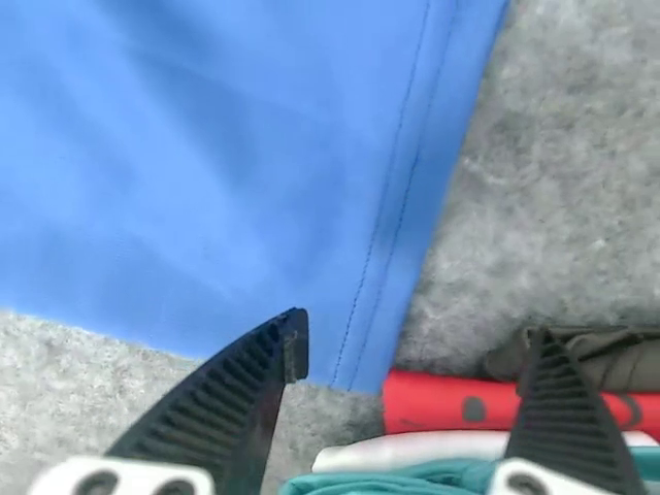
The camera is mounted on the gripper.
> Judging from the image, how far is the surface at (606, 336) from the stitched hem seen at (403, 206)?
Around 3.4 in.
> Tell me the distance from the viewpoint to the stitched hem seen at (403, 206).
Around 6.1 in.
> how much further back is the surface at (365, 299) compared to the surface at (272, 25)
Around 1.5 in.
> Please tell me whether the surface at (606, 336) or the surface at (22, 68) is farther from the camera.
The surface at (606, 336).
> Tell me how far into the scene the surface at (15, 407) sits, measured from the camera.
Around 7.9 in.
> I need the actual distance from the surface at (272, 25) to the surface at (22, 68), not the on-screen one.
Around 3.1 in.
